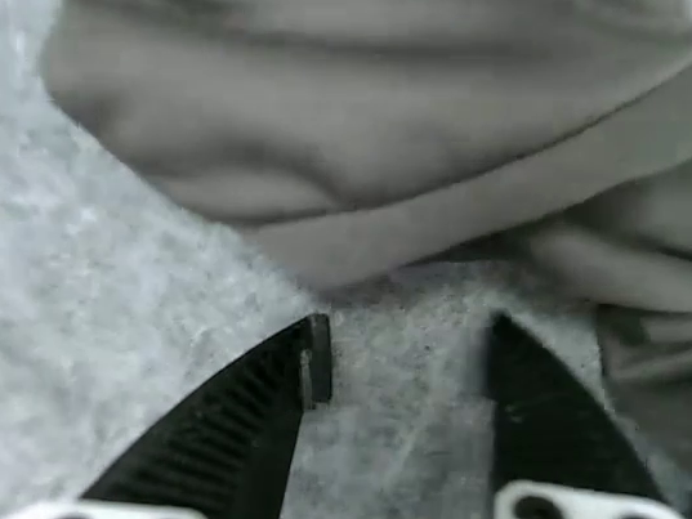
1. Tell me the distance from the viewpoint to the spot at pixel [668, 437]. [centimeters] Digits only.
14.0
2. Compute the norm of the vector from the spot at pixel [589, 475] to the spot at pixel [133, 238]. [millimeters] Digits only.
90
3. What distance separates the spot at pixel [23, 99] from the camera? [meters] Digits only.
0.108
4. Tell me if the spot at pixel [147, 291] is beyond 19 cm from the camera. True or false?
false
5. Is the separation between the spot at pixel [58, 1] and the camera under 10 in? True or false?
true
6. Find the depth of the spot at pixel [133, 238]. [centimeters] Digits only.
11.7
